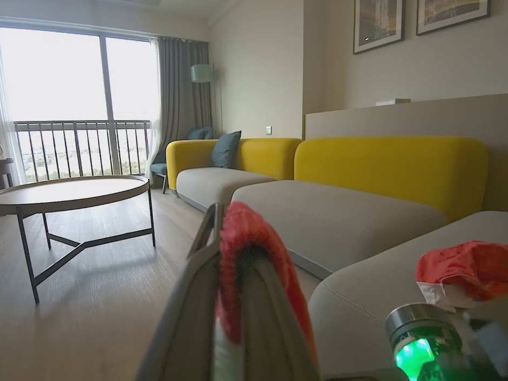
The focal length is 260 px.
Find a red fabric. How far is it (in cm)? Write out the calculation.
Location: (484, 266)
Edges: (471, 297), (477, 241)
Size in the image = √((477 − 471)² + (297 − 241)²) = 56 px
Real size ≈ 10.5 cm
Distance from the camera = focal length × real size / size in the image = 260 × 10.5 / 56 = 48.8 cm
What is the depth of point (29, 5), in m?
2.633
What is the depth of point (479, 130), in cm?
123.5
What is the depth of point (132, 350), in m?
0.879
